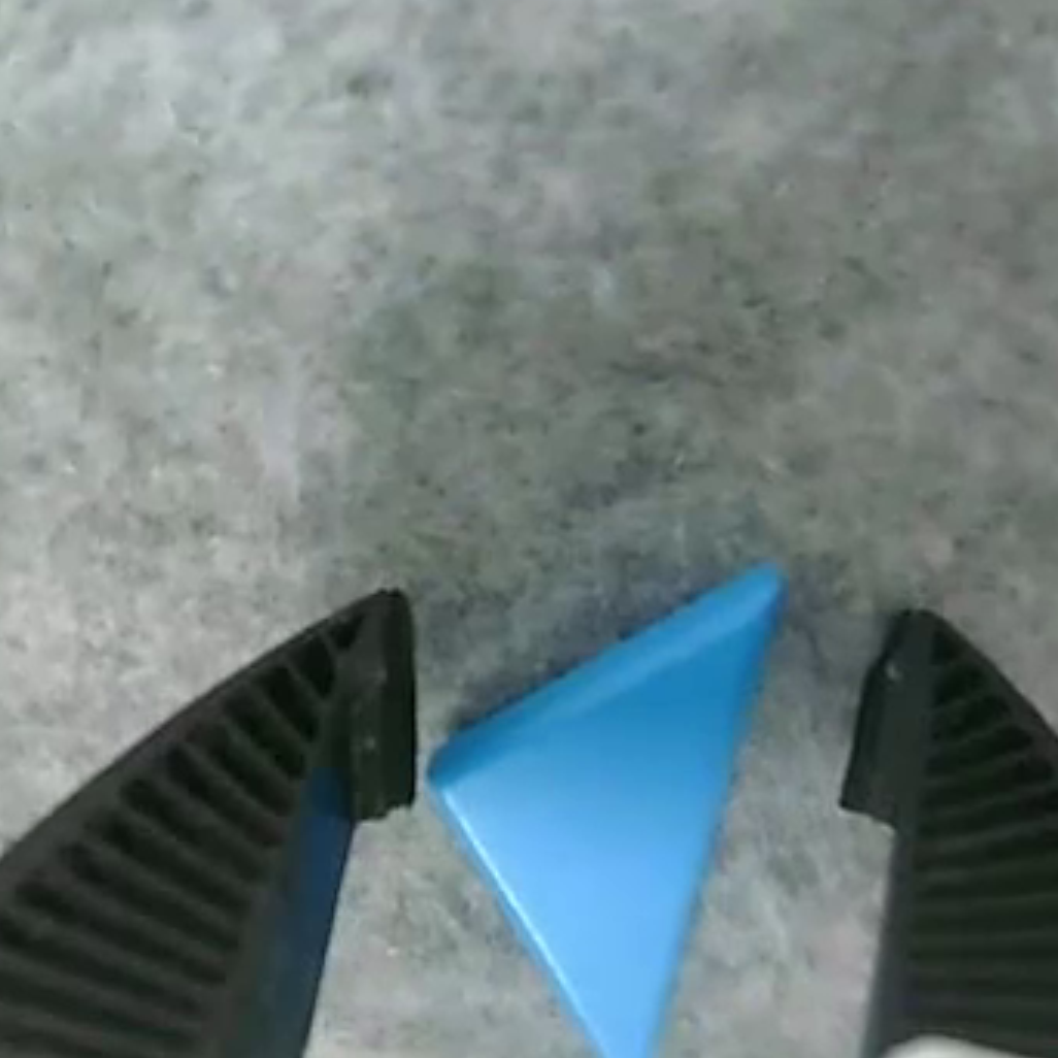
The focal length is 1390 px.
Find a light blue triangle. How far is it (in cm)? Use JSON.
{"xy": [620, 808], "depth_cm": 11.5}
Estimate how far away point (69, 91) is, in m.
0.119
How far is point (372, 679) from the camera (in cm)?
11.2
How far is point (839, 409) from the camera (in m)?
0.118
